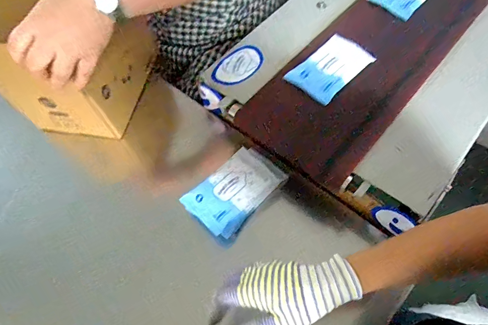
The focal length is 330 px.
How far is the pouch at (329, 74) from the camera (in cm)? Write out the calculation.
Edges: (303, 91), (356, 43)
Physical size ≈ 12.1 cm
Apparent size = √((356 − 303)² + (91 − 43)²) = 72 px
Depth = focal length × physical size ÷ apparent size = 330 × 12.1 ÷ 72 = 55.5 cm
